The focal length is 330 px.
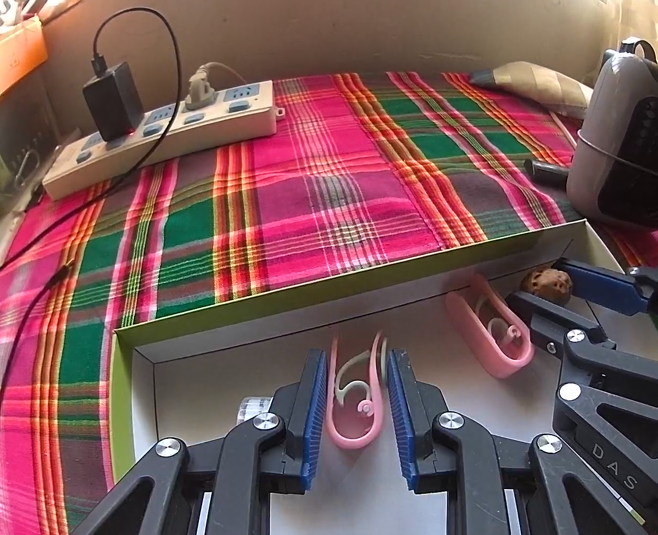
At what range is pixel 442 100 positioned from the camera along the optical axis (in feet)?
0.980

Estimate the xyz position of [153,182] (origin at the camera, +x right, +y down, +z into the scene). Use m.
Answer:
(-0.146, -0.070, 0.235)

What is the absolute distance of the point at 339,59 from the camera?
38.4 cm

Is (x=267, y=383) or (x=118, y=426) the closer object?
(x=118, y=426)

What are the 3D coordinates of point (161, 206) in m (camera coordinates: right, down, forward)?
(-0.123, -0.045, 0.214)

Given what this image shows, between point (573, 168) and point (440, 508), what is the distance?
0.734 ft

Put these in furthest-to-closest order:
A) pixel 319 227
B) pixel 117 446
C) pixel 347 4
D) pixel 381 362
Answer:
pixel 347 4, pixel 319 227, pixel 381 362, pixel 117 446

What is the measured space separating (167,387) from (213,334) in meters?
0.039

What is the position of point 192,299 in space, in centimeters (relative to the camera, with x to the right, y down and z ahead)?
(-7.3, 1.6, 16.3)

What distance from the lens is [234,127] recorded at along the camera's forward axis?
24.4 cm

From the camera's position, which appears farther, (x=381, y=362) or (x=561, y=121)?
(x=561, y=121)

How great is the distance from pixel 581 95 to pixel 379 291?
37.3 cm

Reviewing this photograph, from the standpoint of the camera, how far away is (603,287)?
11.3 centimetres

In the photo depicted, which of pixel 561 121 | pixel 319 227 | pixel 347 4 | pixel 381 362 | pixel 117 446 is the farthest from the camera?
pixel 347 4

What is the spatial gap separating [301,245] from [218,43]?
350mm

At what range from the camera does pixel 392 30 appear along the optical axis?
0.355m

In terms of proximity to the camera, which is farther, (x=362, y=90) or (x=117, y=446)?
(x=362, y=90)

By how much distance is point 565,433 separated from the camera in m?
0.073

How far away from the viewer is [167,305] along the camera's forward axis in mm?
161

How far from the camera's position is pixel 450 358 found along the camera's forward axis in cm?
13.5

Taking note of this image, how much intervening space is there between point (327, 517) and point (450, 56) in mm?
536

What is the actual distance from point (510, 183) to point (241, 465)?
23.4cm

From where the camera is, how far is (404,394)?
8.8cm
